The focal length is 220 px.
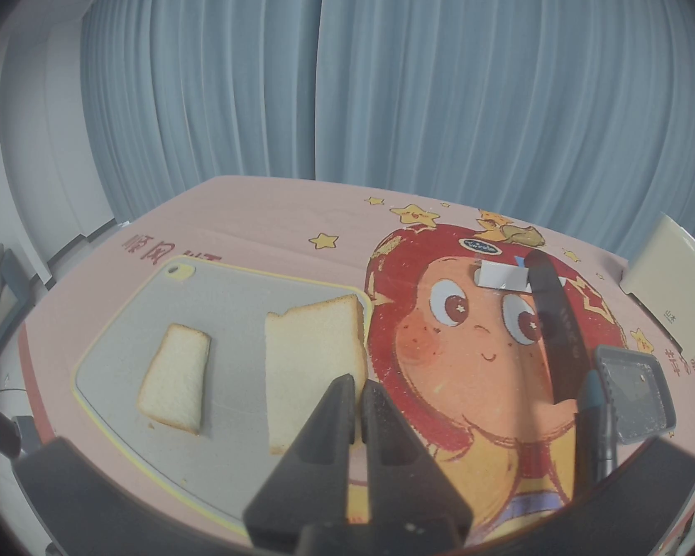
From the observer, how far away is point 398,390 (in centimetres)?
13.6

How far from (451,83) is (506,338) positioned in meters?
0.877

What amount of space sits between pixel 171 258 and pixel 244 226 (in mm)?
110

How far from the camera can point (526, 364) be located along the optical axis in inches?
5.61

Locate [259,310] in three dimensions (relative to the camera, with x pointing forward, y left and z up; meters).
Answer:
(0.181, 0.077, -0.028)

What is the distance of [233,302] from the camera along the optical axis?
187mm

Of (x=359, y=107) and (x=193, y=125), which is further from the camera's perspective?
(x=193, y=125)

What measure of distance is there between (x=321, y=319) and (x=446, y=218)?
1.037 feet

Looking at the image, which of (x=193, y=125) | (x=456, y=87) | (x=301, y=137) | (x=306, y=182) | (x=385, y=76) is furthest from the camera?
(x=193, y=125)

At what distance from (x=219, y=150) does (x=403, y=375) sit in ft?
4.627

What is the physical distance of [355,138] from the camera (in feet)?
2.596

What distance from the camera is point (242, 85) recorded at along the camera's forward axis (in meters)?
0.749

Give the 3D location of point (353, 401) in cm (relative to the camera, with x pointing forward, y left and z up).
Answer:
(7.5, -0.2, -4.7)

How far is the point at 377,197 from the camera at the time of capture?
0.389 metres

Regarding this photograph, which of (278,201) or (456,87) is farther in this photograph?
(456,87)

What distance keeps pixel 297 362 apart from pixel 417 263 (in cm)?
18.3

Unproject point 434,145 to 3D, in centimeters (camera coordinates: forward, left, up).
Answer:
(71.7, -33.6, 51.7)

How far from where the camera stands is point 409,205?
36.7cm

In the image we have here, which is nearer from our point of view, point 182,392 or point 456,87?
point 182,392

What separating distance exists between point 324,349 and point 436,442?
0.314ft

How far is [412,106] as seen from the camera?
2.168ft

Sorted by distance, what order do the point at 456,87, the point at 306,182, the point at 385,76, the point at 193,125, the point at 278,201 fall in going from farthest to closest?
1. the point at 193,125
2. the point at 385,76
3. the point at 456,87
4. the point at 306,182
5. the point at 278,201

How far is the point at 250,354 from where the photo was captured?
0.148 metres
